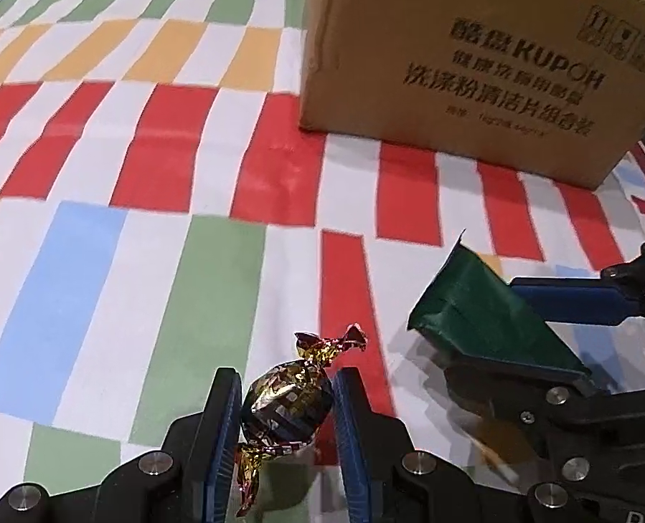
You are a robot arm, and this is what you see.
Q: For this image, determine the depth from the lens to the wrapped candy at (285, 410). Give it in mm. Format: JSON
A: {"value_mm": 106}
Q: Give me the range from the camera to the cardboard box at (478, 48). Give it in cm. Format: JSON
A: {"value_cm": 20.3}
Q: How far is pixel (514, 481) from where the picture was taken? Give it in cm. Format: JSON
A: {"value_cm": 15.6}
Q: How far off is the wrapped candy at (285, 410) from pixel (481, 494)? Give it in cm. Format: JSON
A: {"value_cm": 5.3}
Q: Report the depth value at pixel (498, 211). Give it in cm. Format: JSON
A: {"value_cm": 24.9}
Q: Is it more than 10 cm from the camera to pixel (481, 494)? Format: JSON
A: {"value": false}
